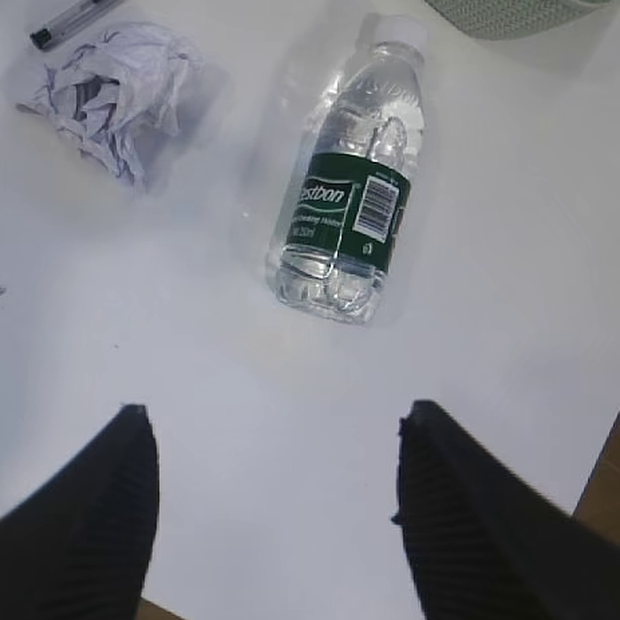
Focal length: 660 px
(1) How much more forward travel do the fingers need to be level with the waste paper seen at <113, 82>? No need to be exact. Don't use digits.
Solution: Twenty-three centimetres.
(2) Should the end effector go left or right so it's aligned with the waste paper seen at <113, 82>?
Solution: Left.
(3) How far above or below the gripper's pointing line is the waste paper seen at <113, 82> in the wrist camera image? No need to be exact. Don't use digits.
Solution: Three centimetres up.
